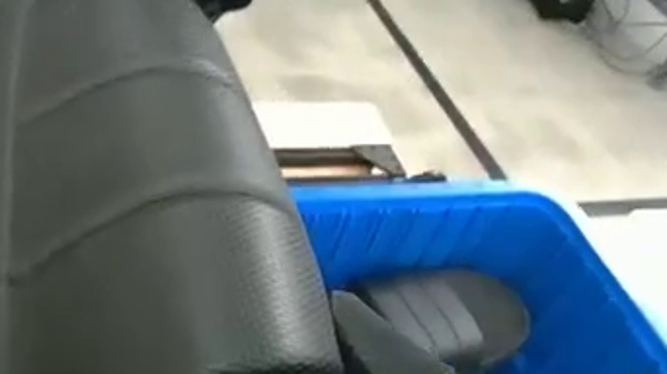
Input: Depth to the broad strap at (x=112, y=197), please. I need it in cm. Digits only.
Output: 8.6
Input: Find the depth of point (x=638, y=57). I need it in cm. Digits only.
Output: 358.0
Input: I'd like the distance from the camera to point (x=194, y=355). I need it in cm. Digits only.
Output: 7.4
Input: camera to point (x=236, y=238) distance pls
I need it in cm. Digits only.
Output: 8.5
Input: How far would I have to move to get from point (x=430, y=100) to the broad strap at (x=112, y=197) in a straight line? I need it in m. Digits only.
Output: 2.753
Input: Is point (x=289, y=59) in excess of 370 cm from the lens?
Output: no
